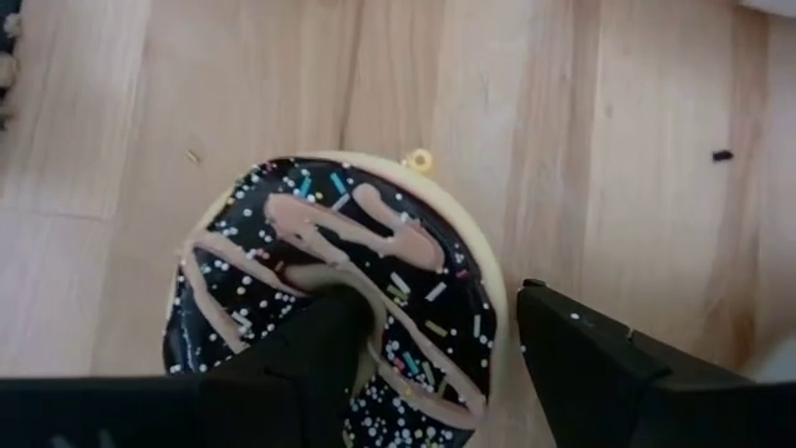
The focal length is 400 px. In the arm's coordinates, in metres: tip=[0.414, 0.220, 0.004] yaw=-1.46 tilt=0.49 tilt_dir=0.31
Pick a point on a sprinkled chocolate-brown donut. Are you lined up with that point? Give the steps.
Sprinkled chocolate-brown donut: pixel (388, 276)
Where the gripper would land: (438, 294)
Gap right in the picture ~ -0.011 m
Gap up in the picture ~ 0.004 m
Picture right, in the arm's axes = (cos(yaw), sin(yaw)) = (cos(-1.46), sin(-1.46)) = (0.111, -0.994)
Picture up, in the arm's axes = (-sin(yaw), cos(yaw)) = (0.994, 0.111)
Move = gap right * picture right + gap up * picture up = -0.011 * (0.111, -0.994) + 0.004 * (0.994, 0.111) = (0.003, 0.011) m
Target = tip + move = (0.414, 0.220) + (0.003, 0.011) = (0.417, 0.231) m
Distance to move = sqrt(0.003**2 + 0.011**2) = 0.011 m
Lined up (within 0.02 m)? 0.011 < 0.02, so yes
